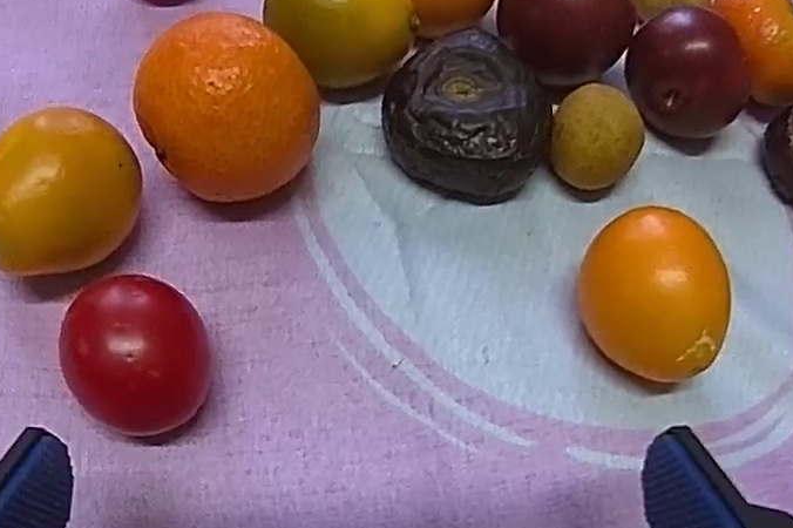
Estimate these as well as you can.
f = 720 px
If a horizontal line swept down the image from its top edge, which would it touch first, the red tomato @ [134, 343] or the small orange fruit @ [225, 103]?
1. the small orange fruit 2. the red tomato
1
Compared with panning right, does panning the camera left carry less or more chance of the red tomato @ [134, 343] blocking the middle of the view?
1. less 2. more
2
